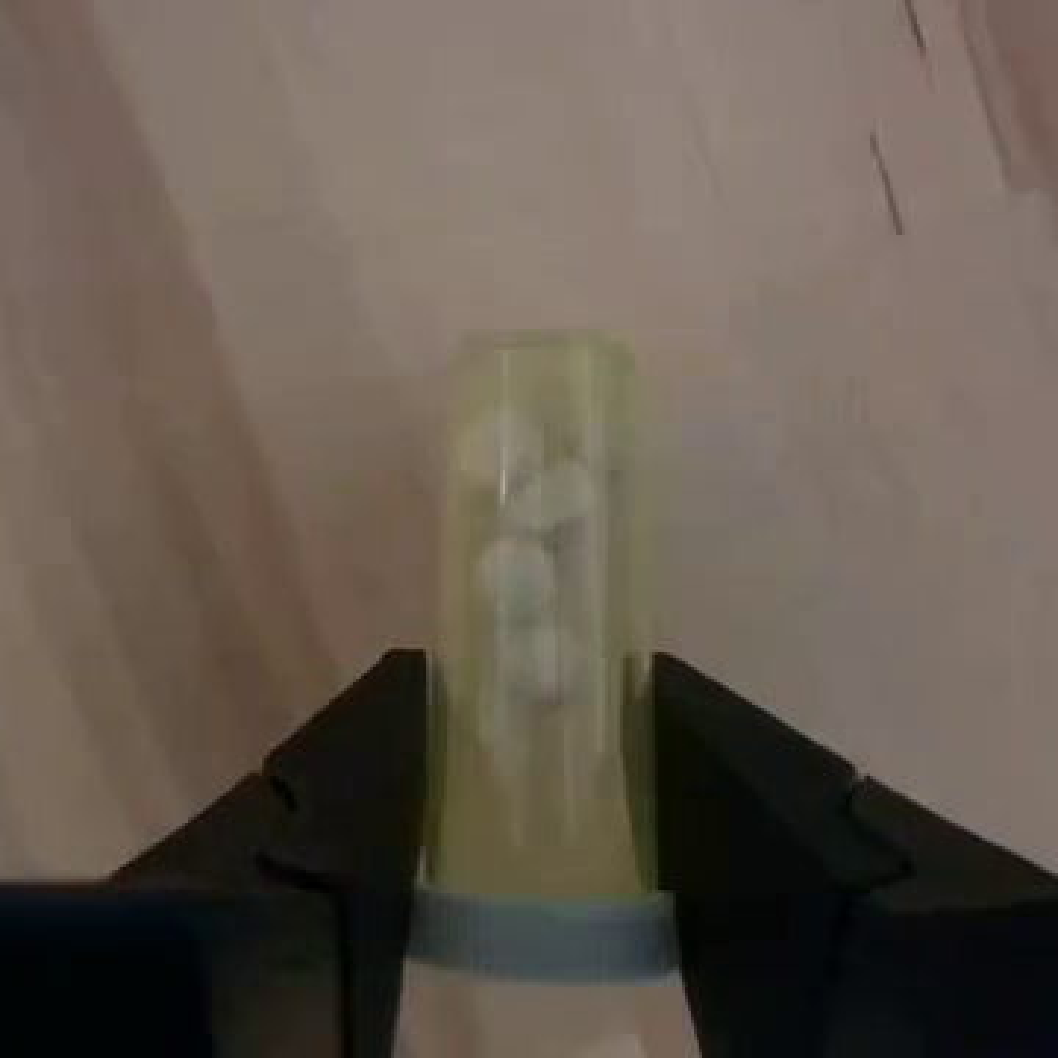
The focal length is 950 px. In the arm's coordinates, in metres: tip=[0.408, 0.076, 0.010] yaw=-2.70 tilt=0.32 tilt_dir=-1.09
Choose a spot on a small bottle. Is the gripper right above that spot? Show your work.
Small bottle: at (536, 633)
Going straight down, the gripper lands at: (541, 703)
Error right in the image ≈ -0.002 m
Error up in the image ≈ 0.010 m
Image right, in the arm's axes = (cos(yaw), sin(yaw)) = (cos(-2.70), sin(-2.70)) = (-0.904, -0.427)
Image up, in the arm's axes = (-sin(yaw), cos(yaw)) = (0.427, -0.904)
Move = error right × image right + error up × image up = -0.002 × (-0.904, -0.427) + 0.010 × (0.427, -0.904) = (0.006, -0.008) m
New position = tip + move = (0.408, 0.076) + (0.006, -0.008) = (0.414, 0.068) m
Distance to move = √(0.006² + (-0.008)²) = 0.010 m
Lined up (within 0.02 m)? 0.010 < 0.02, so yes
